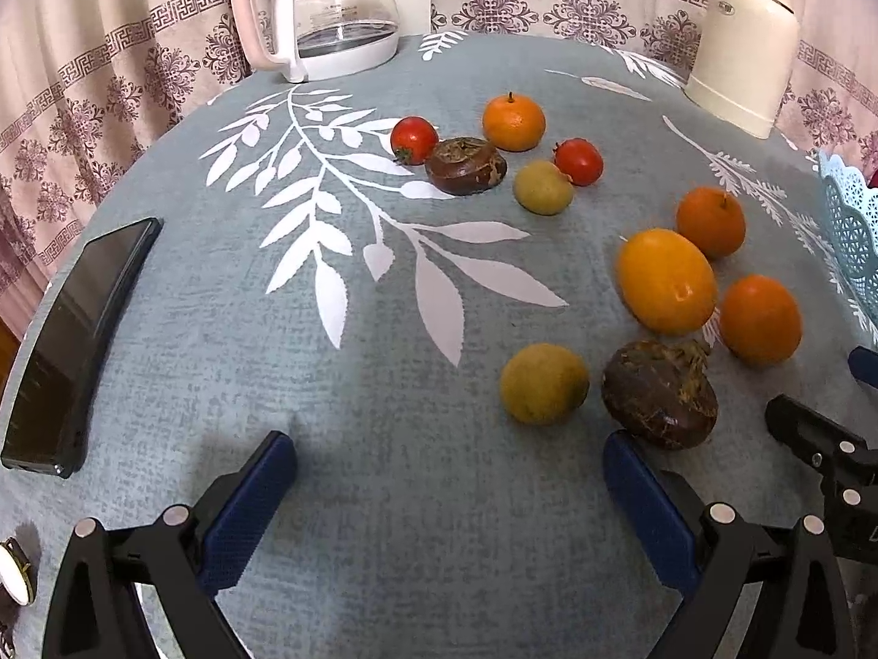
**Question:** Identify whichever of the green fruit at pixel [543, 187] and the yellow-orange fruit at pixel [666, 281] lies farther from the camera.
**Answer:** The green fruit, by depth.

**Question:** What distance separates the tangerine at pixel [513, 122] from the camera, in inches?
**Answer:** 7.8 in or so.

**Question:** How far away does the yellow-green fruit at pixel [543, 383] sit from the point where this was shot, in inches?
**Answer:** Somewhere near 4.1 in.

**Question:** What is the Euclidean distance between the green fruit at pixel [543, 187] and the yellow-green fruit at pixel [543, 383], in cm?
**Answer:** approx 10.4 cm

